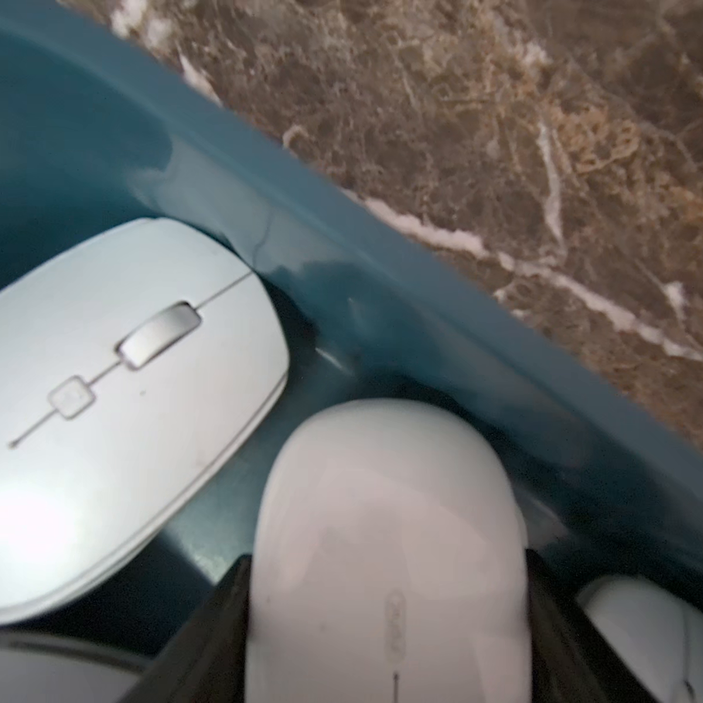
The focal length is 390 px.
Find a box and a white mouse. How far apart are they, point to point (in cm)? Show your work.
Box: at (368, 243), depth ~ 5.0 cm
White mouse: at (388, 487), depth ~ 7.7 cm
Offset in the image plane ~ 3.7 cm
Depth offset = 7.7 - 5.0 = 2.7 cm
Total distance = sqrt(offset in the image plane**2 + depth offset**2) = sqrt(3.7**2 + 2.7**2) = 4.6 cm
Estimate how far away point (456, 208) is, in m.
0.119
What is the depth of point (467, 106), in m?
0.119
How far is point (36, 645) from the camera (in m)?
0.081
